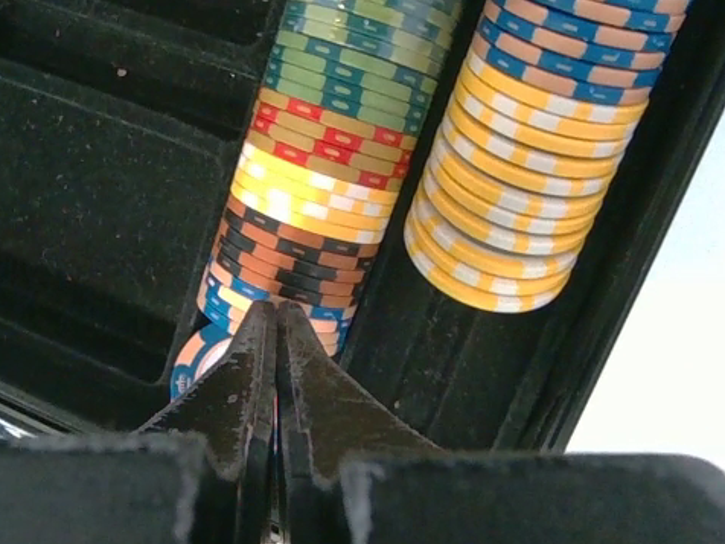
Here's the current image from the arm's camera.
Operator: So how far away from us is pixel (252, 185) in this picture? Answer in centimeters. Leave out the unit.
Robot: 15
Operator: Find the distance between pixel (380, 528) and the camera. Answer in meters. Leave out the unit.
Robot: 0.03
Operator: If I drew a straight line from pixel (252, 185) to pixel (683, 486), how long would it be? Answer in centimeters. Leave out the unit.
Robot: 13
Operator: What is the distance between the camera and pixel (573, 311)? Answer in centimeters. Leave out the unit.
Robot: 16
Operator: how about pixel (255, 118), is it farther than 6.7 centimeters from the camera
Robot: yep
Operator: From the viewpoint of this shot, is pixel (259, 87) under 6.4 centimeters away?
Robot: nope
